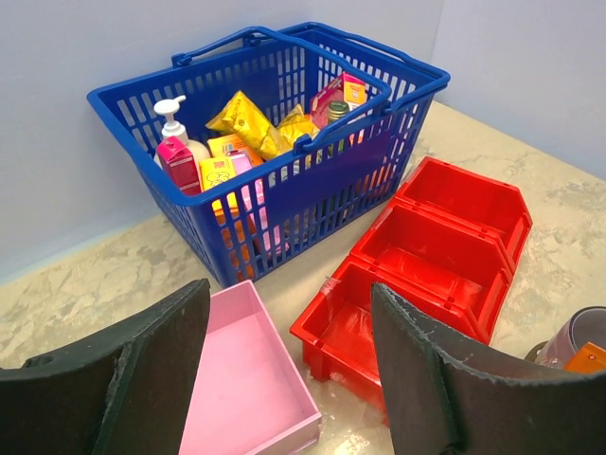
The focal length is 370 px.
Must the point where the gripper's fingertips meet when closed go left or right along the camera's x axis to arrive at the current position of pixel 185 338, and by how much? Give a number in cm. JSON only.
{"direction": "left", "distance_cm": 3.2}

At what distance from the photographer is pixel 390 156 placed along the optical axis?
0.521 metres

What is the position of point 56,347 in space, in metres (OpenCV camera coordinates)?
(-0.304, 0.140, 0.438)

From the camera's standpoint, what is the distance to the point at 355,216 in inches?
22.62

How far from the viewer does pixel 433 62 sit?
0.876 meters

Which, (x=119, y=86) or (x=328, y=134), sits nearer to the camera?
(x=328, y=134)

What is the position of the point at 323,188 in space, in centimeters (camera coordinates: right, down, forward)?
(1.8, -5.2, 46.0)

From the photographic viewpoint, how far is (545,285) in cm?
49.6

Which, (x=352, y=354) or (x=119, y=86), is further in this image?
(x=119, y=86)

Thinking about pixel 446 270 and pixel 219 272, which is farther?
pixel 446 270

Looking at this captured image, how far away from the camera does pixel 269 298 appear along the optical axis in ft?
1.592

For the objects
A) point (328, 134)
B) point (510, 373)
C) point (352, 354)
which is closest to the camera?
point (510, 373)

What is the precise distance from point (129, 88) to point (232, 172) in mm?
192

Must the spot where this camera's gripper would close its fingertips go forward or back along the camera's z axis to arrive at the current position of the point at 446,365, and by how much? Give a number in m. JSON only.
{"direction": "back", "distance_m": 0.076}

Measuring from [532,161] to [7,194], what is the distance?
84.9 cm

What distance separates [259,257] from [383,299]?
0.348 metres

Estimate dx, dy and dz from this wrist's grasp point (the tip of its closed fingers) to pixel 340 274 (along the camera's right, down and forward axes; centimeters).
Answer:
(4.3, 2.5, 26.6)

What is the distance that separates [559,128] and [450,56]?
28.5cm

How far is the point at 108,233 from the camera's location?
57.0 centimetres

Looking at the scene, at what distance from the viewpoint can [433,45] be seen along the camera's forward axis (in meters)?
0.853

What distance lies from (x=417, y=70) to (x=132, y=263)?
0.483 m

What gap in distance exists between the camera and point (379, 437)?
37.0cm

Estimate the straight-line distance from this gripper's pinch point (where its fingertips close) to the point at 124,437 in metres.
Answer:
0.079

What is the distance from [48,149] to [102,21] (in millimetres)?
176

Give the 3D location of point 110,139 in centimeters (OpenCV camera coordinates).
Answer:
(-28.1, -12.8, 51.7)

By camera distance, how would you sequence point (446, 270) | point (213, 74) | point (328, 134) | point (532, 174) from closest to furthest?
point (328, 134) → point (446, 270) → point (213, 74) → point (532, 174)

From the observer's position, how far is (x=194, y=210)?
0.344m
